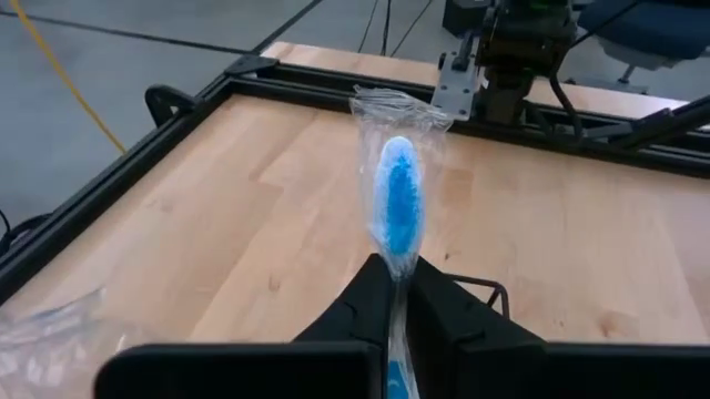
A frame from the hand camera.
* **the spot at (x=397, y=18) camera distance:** 280.9 centimetres.
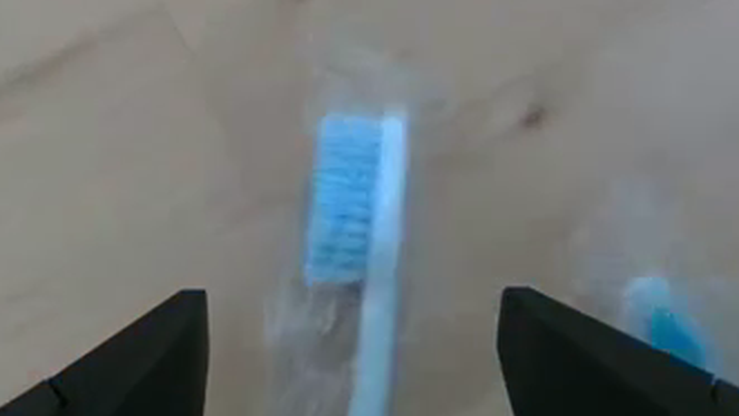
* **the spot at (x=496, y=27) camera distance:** 12.5 centimetres.
